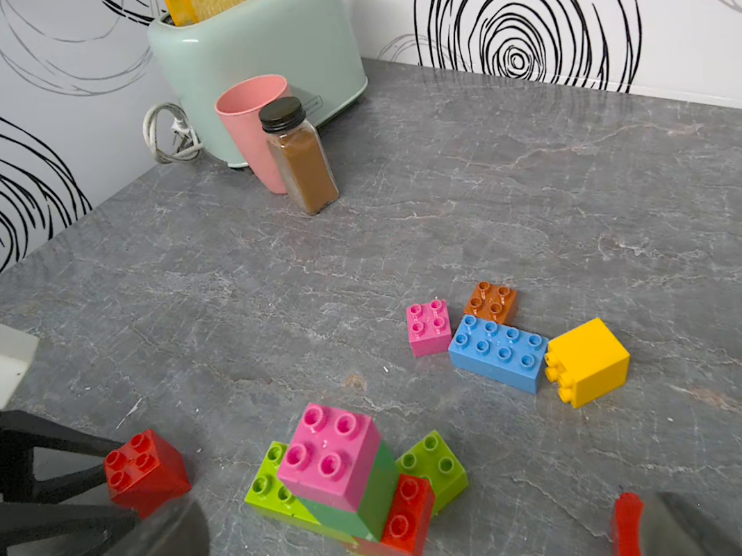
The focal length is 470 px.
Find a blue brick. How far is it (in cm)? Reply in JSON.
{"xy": [494, 350], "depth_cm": 32.2}
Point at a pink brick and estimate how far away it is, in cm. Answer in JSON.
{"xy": [336, 440], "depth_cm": 19.5}
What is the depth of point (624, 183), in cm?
43.8
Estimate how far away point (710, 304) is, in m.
0.335
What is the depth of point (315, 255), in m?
0.456
